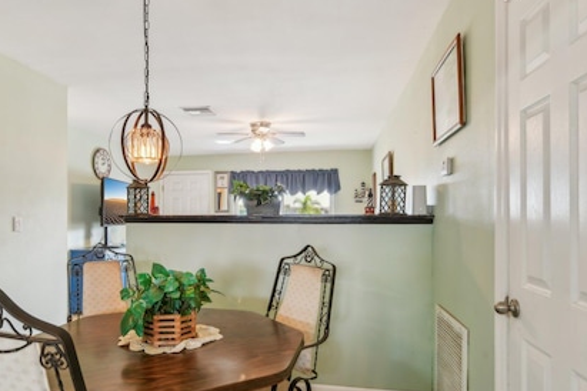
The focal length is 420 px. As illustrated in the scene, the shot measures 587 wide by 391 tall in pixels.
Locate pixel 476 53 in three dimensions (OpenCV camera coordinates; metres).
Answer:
(0.78, -0.61, 2.02)

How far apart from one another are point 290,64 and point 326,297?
178 cm

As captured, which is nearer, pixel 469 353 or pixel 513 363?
pixel 513 363

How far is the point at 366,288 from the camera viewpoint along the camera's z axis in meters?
2.75

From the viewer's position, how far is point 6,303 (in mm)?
792

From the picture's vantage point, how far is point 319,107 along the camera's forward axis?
4.56 meters

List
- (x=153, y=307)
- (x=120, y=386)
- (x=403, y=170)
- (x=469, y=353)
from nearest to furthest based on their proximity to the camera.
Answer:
(x=120, y=386), (x=153, y=307), (x=469, y=353), (x=403, y=170)

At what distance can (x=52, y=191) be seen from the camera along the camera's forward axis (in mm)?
3329

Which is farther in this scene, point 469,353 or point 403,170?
point 403,170

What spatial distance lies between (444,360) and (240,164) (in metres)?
5.45

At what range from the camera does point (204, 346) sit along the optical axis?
1.52 metres

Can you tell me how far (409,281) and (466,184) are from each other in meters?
0.86

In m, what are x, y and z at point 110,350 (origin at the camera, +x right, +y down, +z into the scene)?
(-0.67, 0.57, 1.43)

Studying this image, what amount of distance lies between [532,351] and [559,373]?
174mm

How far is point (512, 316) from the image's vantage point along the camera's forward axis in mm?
1570

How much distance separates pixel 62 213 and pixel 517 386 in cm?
344

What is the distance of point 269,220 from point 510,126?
5.10 feet

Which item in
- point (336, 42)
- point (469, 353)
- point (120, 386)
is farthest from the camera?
point (336, 42)

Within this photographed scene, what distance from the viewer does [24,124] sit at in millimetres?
3080

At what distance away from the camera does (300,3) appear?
2.43 meters

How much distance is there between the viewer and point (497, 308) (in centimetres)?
161

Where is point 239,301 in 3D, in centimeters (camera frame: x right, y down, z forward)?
(-38, 74, 281)
